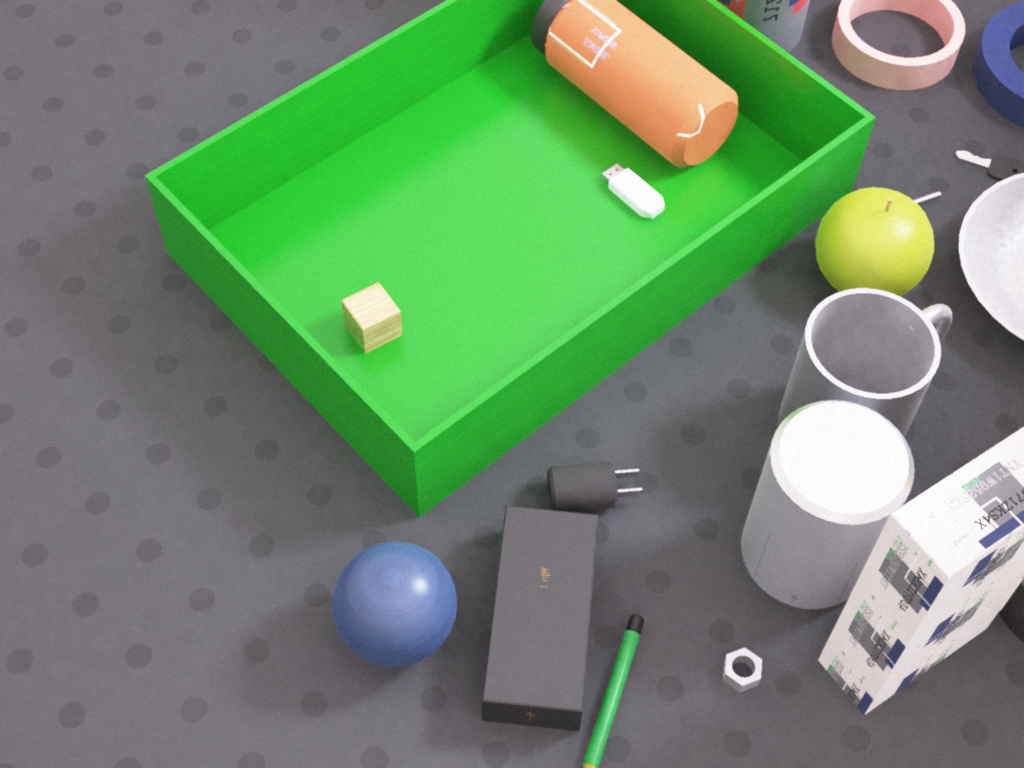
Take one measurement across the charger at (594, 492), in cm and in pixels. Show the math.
Actual size: about 2.6 cm
Edges: (593, 463), (596, 508)
Size in the image = sqrt((596 - 593)^2 + (508 - 463)^2) = 45 px
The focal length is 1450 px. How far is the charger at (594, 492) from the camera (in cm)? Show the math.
Depth = focal length * actual size / size in the image = 1450 * 2.6 / 45 = 83.8 cm
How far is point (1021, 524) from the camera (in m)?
0.65
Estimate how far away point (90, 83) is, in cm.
103.1
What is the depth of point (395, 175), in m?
0.98
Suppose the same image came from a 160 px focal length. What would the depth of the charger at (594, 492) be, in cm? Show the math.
Depth = focal length * actual size / size in the image = 160 * 2.6 / 45 = 9.2 cm
